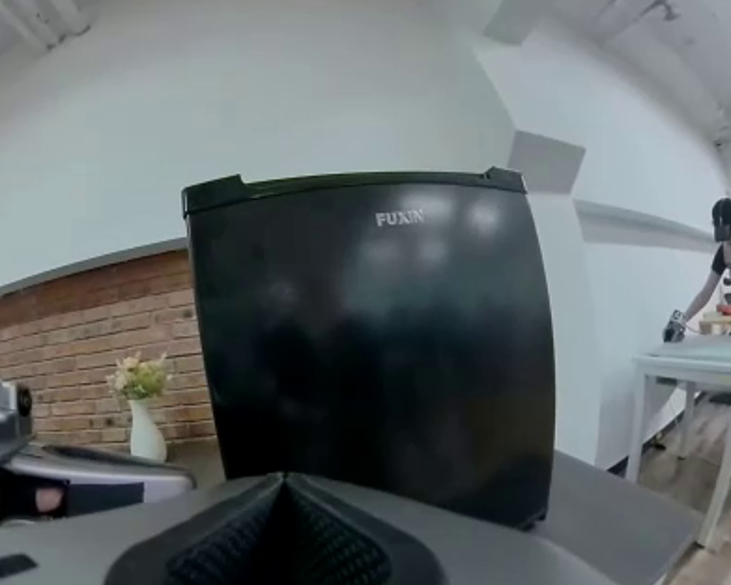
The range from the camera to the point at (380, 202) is 11.4in.
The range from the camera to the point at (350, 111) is 39.0in.
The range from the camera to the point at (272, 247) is 10.0in.
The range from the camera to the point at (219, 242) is 9.5in.
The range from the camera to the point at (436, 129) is 42.2in.
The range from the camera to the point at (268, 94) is 36.5in.
